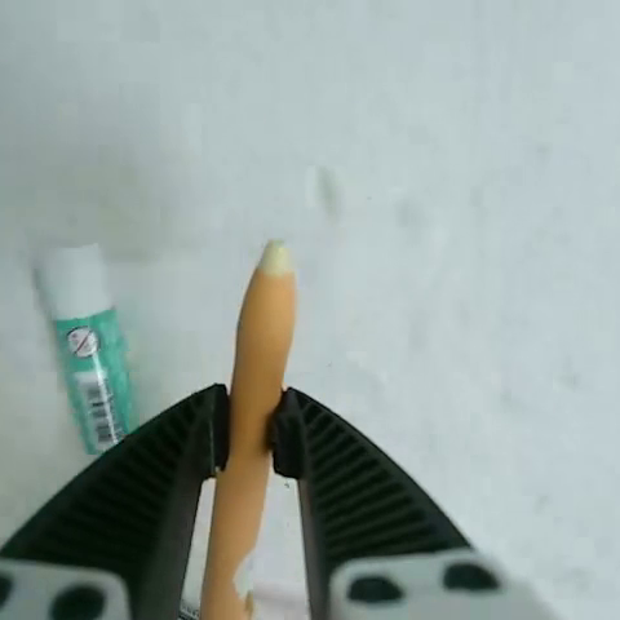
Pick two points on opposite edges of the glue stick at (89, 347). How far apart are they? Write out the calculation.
True size ≈ 2.1 cm
Edges: (59, 355), (123, 339)
Size in pixels = √((123 − 59)² + (355 − 339)²) = 66 px
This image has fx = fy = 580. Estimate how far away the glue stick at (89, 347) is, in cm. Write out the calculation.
Distance = focal length × true size / size in pixels = 580 × 2.1 / 66 = 18.5 cm
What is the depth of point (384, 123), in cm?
17.0
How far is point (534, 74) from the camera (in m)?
0.165
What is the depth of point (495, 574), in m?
0.078
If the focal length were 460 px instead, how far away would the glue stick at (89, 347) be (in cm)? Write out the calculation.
Distance = focal length × true size / size in pixels = 460 × 2.1 / 66 = 14.6 cm
